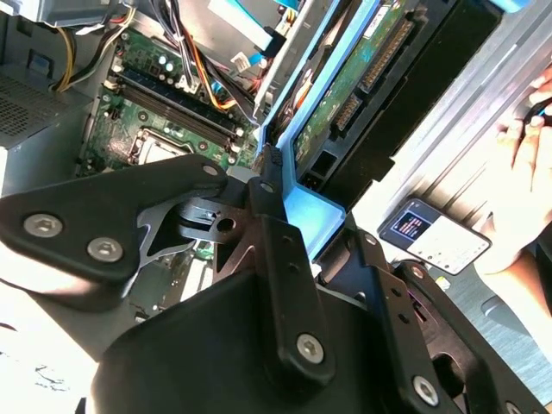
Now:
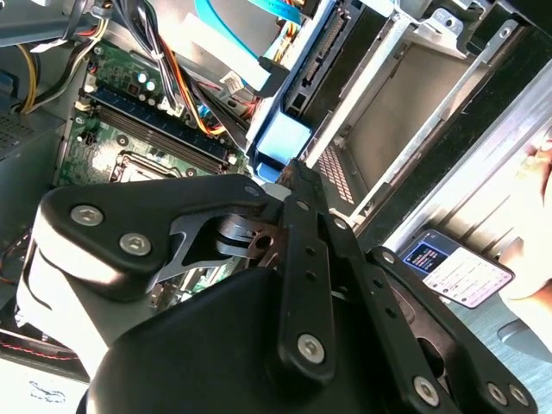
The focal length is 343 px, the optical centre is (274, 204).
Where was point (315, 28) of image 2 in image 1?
[309, 11]
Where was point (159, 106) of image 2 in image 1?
[176, 85]
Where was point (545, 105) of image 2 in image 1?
[512, 86]
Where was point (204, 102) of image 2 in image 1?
[217, 79]
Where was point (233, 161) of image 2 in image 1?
[240, 134]
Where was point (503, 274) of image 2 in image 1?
[481, 242]
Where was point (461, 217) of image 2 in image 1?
[442, 188]
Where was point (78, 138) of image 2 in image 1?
[105, 113]
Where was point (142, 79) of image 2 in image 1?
[162, 61]
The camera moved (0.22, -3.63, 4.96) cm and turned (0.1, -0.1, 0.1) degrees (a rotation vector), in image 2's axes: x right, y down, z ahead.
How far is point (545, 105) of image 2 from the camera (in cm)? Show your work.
Match in image 1: (512, 86)
Lens distortion: small
Without the rotation = (512, 86) rotated by (-0.1, 0.1, -0.1) degrees = (513, 86)
Shift in x = 513 − 545 = -32 px
Pixels from centre = 513 − 274 = 239 px
Depth = (focal length × move right − pixels from centre × move ahead) / shift = (343 × 0.22 − 239 × 4.96) / (-32) = (75.46 − 1185.44) / (-32) = -1109.98 / (-32) = 34.7 cm
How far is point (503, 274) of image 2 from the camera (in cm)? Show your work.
Match in image 1: (481, 242)
Lens distortion: small
Without the rotation = (481, 242) rotated by (-0.1, 0.1, -0.1) degrees = (482, 242)
Shift in y = 242 − 274 = -32 px
Pixels from centre = 242 − 204 = 38 px
Depth = (focal length × move down − pixels from centre × move ahead) / shift = (343 × (-3.63) − 38 × 4.96) / (-32) = (-1245.09 − 188.48) / (-32) = -1433.57 / (-32) = 44.8 cm
